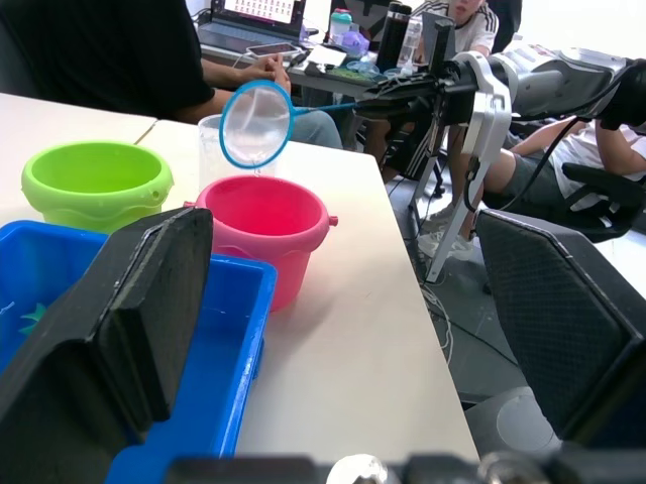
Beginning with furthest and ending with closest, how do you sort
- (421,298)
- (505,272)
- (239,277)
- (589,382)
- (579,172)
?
1. (579,172)
2. (421,298)
3. (239,277)
4. (505,272)
5. (589,382)

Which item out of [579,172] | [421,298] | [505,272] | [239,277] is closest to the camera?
[505,272]

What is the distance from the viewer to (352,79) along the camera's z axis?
3.541 feet

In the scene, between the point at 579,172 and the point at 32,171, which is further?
the point at 579,172

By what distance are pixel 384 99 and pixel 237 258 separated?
194mm

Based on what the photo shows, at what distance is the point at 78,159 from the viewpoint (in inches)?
13.97

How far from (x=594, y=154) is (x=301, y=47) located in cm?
97.8

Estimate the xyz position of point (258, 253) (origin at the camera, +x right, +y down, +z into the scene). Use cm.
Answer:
(-4.6, 0.9, 28.7)

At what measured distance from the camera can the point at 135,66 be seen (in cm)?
83.3

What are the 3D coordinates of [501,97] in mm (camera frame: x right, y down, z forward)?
(143, -115, 316)

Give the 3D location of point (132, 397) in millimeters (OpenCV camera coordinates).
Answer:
(-30, 25, 63)

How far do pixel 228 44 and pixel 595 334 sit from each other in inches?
49.13

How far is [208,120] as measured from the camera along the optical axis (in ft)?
1.19

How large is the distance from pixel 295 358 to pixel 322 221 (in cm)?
11.1

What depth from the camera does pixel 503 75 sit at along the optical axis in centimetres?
34.3

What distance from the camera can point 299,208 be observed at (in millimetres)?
355

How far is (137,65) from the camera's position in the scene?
832 millimetres

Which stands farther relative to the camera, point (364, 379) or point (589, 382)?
point (364, 379)

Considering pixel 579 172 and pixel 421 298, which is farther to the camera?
pixel 579 172

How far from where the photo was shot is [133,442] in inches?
2.65

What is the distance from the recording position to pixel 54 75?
81.1 centimetres

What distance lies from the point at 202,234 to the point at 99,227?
252 mm

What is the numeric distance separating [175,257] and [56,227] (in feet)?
0.85
